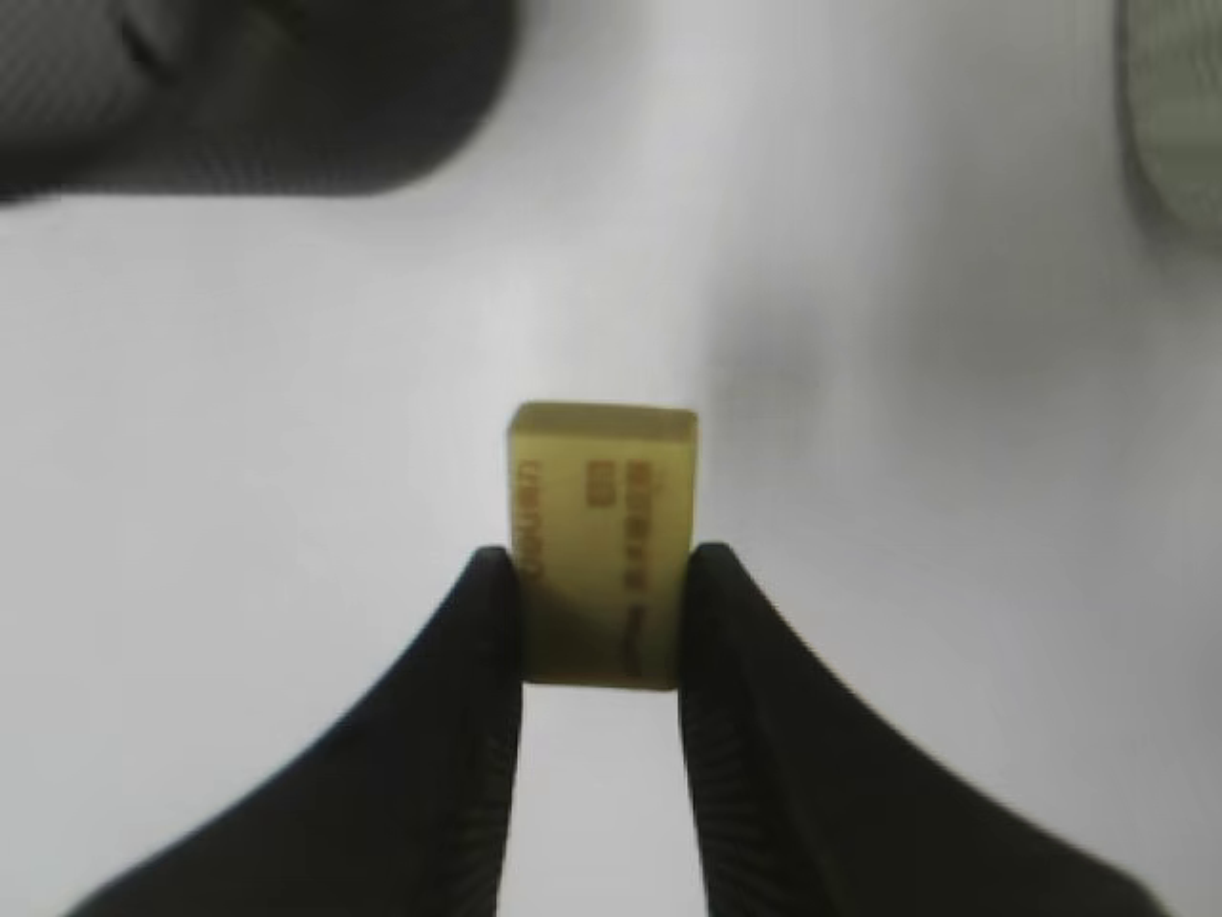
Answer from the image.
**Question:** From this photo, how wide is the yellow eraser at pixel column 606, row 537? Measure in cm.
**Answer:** A grasp on the yellow eraser at pixel column 606, row 537 requires a jaw opening of about 2.1 centimetres.

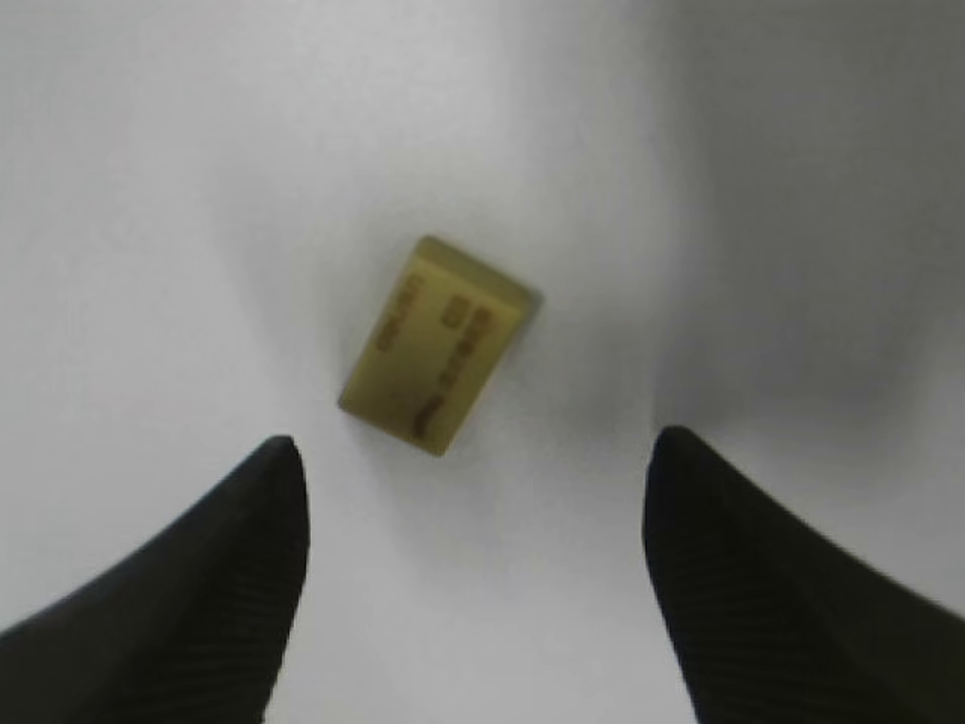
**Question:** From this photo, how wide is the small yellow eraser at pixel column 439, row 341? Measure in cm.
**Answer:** A grasp on the small yellow eraser at pixel column 439, row 341 requires a jaw opening of about 2.0 centimetres.

